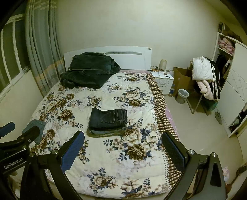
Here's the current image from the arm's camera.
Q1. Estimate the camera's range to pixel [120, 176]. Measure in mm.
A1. Close to 553mm.

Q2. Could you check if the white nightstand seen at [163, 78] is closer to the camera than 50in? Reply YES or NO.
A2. NO.

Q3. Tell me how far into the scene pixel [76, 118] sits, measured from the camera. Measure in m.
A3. About 0.893m.

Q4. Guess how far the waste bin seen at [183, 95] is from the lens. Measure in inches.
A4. Around 65.7in.

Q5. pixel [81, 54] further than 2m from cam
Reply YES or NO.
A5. NO.

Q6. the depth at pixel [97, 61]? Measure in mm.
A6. It's 1432mm away.

